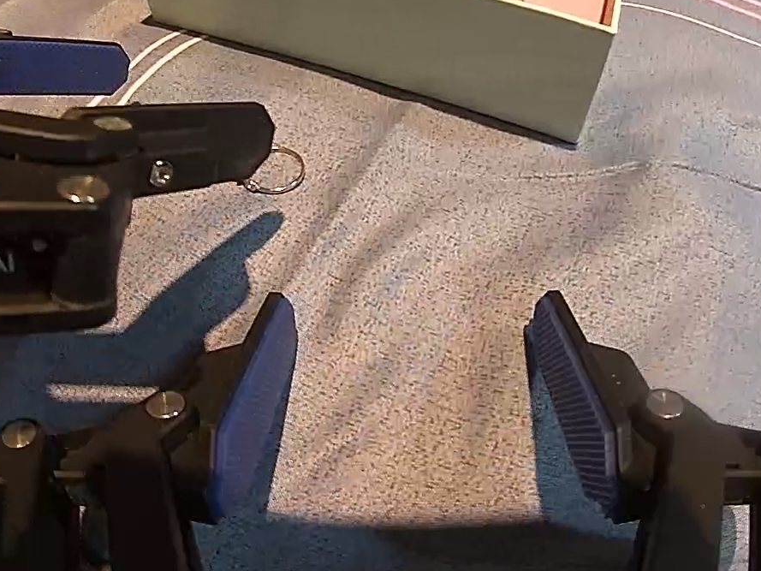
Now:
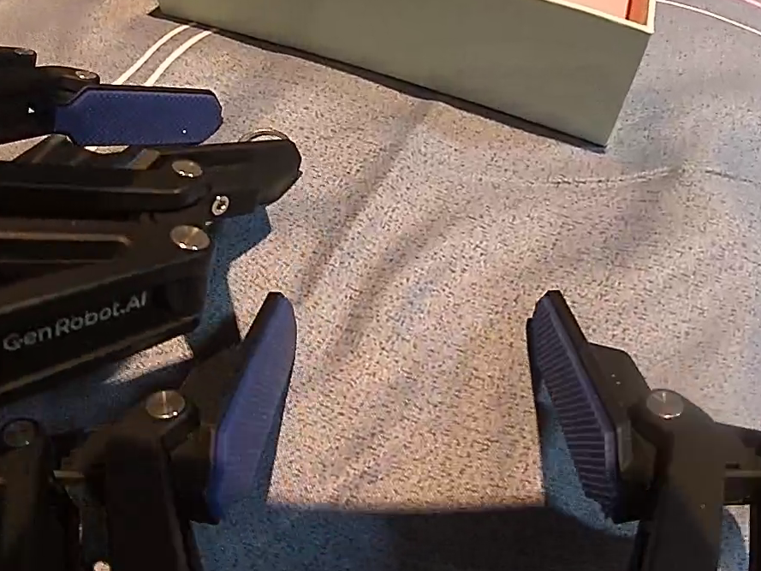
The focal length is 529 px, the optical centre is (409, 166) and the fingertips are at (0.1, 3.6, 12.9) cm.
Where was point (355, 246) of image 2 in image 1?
[337, 236]
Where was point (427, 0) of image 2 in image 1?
[407, 7]
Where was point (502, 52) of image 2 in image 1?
[476, 56]
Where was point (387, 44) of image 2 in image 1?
[370, 50]
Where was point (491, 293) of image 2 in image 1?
[464, 280]
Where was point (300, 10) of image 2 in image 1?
[287, 18]
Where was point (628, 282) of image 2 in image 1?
[595, 267]
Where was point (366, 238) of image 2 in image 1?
[347, 228]
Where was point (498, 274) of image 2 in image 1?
[471, 263]
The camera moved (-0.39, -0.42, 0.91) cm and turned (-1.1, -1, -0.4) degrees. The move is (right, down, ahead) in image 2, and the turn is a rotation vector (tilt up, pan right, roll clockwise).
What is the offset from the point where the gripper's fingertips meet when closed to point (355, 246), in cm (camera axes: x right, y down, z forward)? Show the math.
Match in image 1: (337, 236)
Lens distortion: small
Without the rotation = (337, 236) rotated by (1.1, 1, 0.4) degrees = (346, 225)
Shift in y = 225 − 246 = -21 px
Pixels from centre = 225 − 166 = 59 px
Depth = (focal length × move down − pixels from centre × move ahead) ÷ shift = (529 × (-0.42) − 59 × 0.91) ÷ (-21) = (-222.18 − 53.69) ÷ (-21) = -275.87 ÷ (-21) = 13.1 cm
Right of the camera = (x − centre x) × depth ÷ focal length = (355 − 409) × 13.1 ÷ 529 = -1.3 cm
Down from the camera = (y − centre y) × depth ÷ focal length = (246 − 166) × 13.1 ÷ 529 = 2.0 cm
From the fingertips = (right, down, depth) − fingertips = (-1.3, 2.0, 13.1) − (0.1, 3.6, 12.9) = (-1.4, -1.6, 0.2) cm
Between the fingers? maybe
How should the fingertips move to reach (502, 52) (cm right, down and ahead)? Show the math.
Match in image 1: (476, 56)
Lens distortion: too large to triangulate
Depth ≈ 15.6 cm
Right of the camera = (x − centre x) × depth ÷ focal length = (502 − 409) × 15.6 ÷ 529 = 2.7 cm
Down from the camera = (y − centre y) × depth ÷ focal length = (52 − 166) × 15.6 ÷ 529 = -3.4 cm
From the fingertips = (right, down, depth) − fingertips = (2.7, -3.4, 15.6) − (0.1, 3.6, 12.9) = (2.6, -7.0, 2.7) cm
Between the fingers? no
